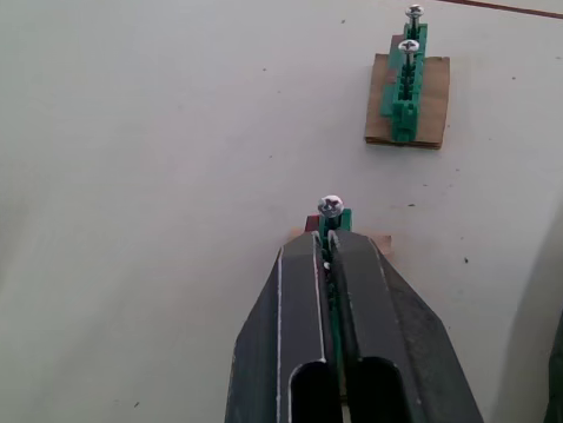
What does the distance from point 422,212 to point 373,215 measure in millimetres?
14

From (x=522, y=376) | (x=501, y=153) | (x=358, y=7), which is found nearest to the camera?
(x=522, y=376)

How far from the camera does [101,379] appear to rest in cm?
11.5

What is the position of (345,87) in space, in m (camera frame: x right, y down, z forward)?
(0.023, -0.045, 0.167)

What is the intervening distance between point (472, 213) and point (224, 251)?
72mm

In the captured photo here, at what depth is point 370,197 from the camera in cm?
13.7

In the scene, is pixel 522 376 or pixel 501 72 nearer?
pixel 522 376

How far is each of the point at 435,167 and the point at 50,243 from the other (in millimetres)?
120

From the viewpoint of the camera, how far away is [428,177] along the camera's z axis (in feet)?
0.454

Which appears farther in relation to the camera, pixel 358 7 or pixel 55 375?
pixel 358 7

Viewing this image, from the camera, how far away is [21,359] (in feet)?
0.393

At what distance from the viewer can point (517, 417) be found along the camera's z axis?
0.099m

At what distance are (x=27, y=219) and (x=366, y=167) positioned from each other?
0.109 metres

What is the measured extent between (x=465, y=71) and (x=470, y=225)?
67 millimetres

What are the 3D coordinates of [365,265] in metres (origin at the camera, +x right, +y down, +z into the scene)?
(0.015, 0.009, 0.079)

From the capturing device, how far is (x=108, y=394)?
0.112 m

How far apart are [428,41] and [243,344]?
5.83 inches

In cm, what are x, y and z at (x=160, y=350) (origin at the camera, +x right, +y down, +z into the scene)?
(-3.1, 3.6, 11.8)

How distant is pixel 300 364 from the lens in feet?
0.203

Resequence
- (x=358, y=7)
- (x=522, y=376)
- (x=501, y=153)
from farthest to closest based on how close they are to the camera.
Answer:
(x=358, y=7), (x=501, y=153), (x=522, y=376)

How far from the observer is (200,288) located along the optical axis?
127mm

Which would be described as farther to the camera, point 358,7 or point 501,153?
point 358,7

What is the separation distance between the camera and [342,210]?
106mm
